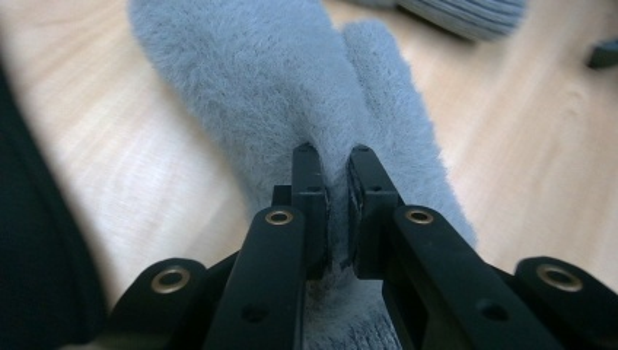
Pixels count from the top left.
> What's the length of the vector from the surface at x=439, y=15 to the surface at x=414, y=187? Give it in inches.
About 3.8 in.
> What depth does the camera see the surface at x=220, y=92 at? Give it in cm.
12.2 cm.
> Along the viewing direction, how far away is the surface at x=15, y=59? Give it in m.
About 0.139 m.
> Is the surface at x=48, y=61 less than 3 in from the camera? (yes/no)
No.
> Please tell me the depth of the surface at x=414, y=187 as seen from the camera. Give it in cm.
Its depth is about 13.3 cm.
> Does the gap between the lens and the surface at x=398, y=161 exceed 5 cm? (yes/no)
Yes.
